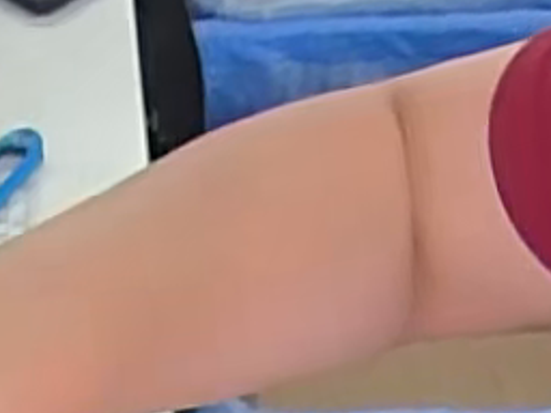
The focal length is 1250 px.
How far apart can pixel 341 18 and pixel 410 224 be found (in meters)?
0.72

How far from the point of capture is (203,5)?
1072 mm

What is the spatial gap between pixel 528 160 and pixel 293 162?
2.72 inches

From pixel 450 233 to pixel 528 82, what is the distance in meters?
0.05

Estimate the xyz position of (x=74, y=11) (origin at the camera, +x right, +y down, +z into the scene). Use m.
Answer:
(-0.112, -0.108, 0.697)

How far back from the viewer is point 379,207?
0.38 meters

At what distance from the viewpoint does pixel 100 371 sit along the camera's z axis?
31.0cm

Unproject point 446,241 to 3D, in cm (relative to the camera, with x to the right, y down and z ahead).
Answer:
(5.0, 1.1, 37.4)

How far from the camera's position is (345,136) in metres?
0.40

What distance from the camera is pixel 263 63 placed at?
1.07 metres

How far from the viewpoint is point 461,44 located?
1.13 m

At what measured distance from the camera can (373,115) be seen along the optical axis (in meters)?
0.41

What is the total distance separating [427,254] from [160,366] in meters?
0.09

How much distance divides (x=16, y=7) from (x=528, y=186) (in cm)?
40.2

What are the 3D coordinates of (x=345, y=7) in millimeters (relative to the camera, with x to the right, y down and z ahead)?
(58, -168, 1085)

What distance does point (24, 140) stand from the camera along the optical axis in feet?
1.95

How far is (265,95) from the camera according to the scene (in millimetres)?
1092
